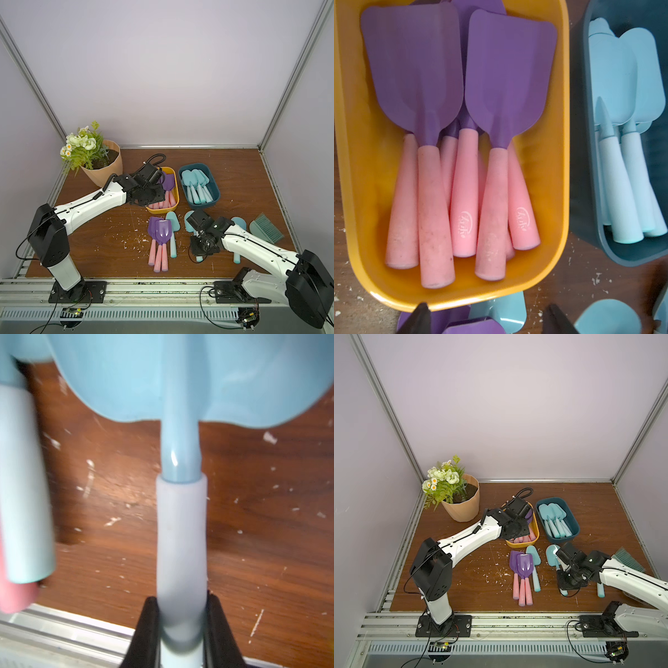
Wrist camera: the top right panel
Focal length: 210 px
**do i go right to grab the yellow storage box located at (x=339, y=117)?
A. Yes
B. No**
B

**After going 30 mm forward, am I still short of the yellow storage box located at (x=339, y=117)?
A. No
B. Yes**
B

